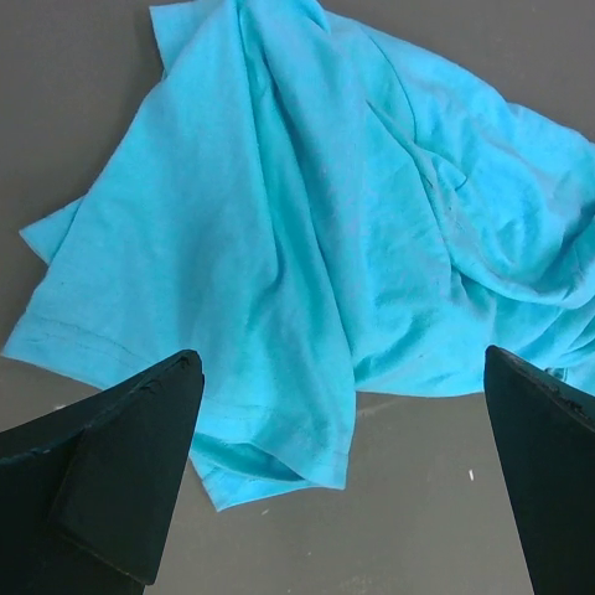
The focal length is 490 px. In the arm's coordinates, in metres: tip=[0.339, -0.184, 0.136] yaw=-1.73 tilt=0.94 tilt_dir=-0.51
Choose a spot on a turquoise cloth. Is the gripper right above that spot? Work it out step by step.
Turquoise cloth: at (324, 211)
Spot straight below the gripper: (266, 339)
Offset right in the picture ≈ 0.022 m
Offset up in the picture ≈ 0.057 m
Picture right, in the arm's axes = (cos(yaw), sin(yaw)) = (cos(-1.73), sin(-1.73)) = (-0.159, -0.987)
Picture up, in the arm's axes = (-sin(yaw), cos(yaw)) = (0.987, -0.159)
Move = offset right * picture right + offset up * picture up = 0.022 * (-0.159, -0.987) + 0.057 * (0.987, -0.159) = (0.053, -0.031) m
Goal = tip + move = (0.339, -0.184) + (0.053, -0.031) = (0.392, -0.215) m
Length of the move = sqrt(0.053^2 + (-0.031)^2) = 0.061 m
Lined up (within 0.02 m)? 0.061 >= 0.02, so no
